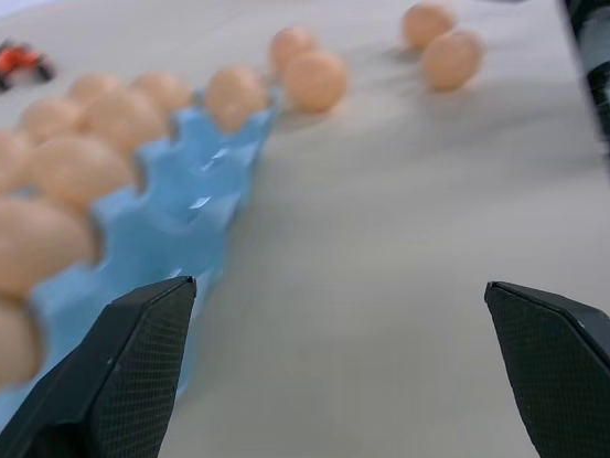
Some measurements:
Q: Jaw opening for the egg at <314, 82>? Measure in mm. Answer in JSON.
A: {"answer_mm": 46}
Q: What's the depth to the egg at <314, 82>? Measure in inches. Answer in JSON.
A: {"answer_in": 12}
